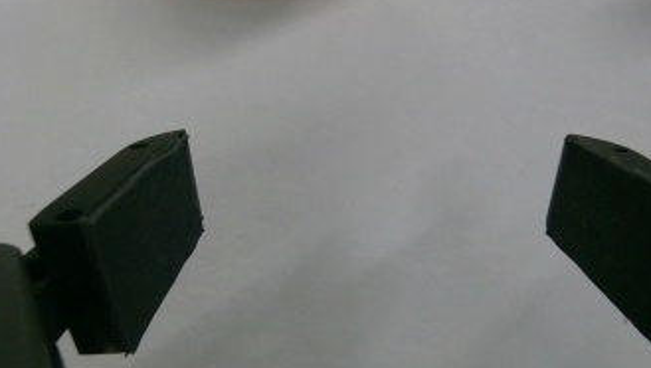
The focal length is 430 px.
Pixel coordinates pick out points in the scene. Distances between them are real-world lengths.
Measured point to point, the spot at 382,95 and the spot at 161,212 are 11.5cm apart.
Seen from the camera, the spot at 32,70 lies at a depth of 17.8cm.
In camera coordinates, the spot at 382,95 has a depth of 17.6cm.
